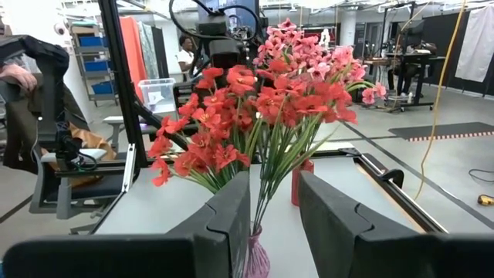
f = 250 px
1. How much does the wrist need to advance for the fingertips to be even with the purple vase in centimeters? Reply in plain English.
About 21.4 cm.
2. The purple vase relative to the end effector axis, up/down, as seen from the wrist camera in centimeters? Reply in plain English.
Just 27.9 cm down.
